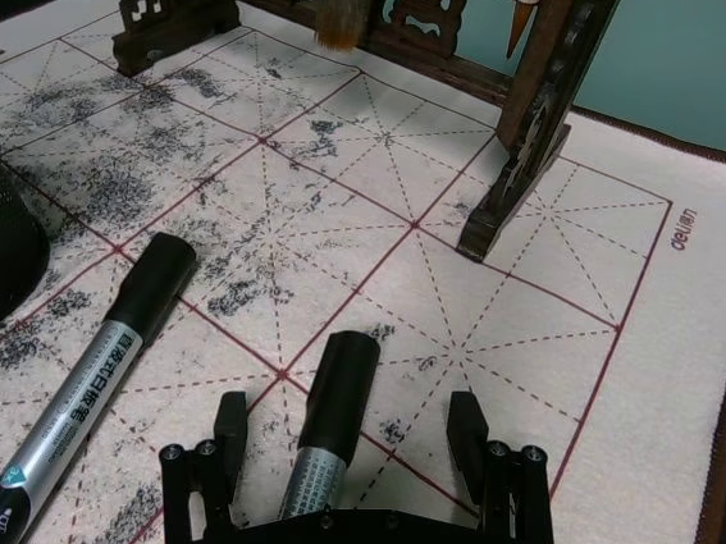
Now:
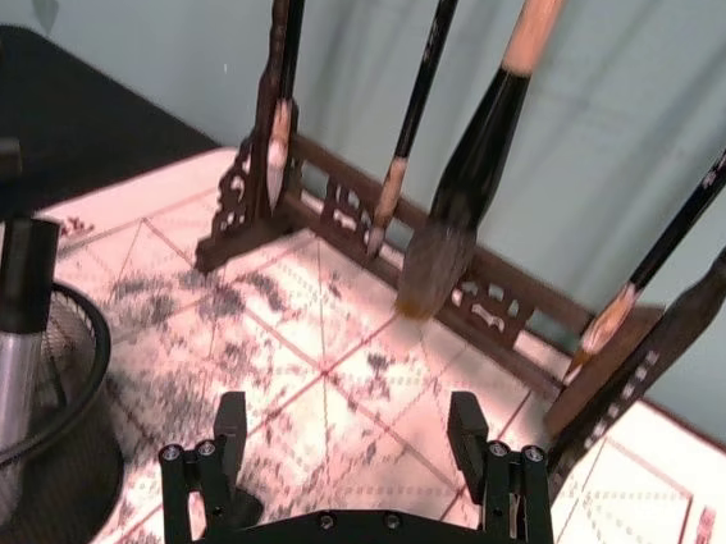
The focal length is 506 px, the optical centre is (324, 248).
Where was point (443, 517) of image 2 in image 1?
[396, 246]
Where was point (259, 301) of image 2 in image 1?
[190, 91]
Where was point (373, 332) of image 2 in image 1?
[317, 102]
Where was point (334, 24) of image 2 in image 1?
out of view
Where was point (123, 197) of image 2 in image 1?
[35, 22]
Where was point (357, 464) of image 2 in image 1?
[300, 212]
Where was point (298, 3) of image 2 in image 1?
out of view
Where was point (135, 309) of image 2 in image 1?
[53, 113]
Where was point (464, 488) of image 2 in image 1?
[419, 220]
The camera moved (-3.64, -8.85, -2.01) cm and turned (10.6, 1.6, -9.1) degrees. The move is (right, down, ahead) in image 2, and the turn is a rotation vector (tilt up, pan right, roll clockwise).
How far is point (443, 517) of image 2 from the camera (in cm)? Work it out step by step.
In image 1: (396, 246)
Lens distortion: small
Corrected for the turn = (396, 246) rotated by (-10.6, -1.6, 9.1) degrees = (375, 351)
Shift in y = 351 - 517 = -166 px
Pixels from centre = 351 - 248 = 103 px
Depth = (focal length * move down - pixels from centre * move ahead) / shift = (506 * (-8.85) - 103 * (-2.01)) / (-166) = (-4478.1 - (-207.03)) / (-166) = -4271.07 / (-166) = 25.7 cm
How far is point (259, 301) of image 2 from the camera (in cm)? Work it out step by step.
In image 1: (190, 91)
Lens distortion: small
Corrected for the turn = (190, 91) rotated by (-10.6, -1.6, 9.1) degrees = (199, 169)
Shift in y = 169 - 301 = -132 px
Pixels from centre = 169 - 248 = -79 px
Depth = (focal length * move down - pixels from centre * move ahead) / shift = (506 * (-8.85) - (-79) * (-2.01)) / (-132) = (-4478.1 - 158.79) / (-132) = -4636.89 / (-132) = 35.1 cm
